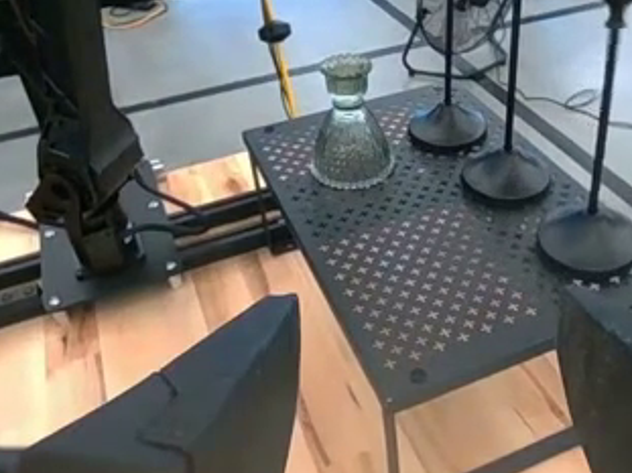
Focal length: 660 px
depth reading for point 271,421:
85 mm
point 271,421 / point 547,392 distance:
478 mm
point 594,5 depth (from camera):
3166 mm
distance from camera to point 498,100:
2521 mm
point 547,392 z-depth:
512 mm
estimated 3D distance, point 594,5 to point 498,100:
1139 mm
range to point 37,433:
542 mm
